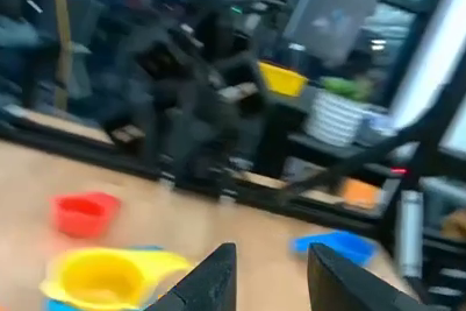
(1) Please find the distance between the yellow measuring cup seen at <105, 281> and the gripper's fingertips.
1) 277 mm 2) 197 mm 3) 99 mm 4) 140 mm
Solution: 1)
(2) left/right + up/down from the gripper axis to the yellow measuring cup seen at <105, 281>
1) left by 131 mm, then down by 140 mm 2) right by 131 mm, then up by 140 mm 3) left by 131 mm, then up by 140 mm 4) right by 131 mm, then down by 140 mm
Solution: 1)
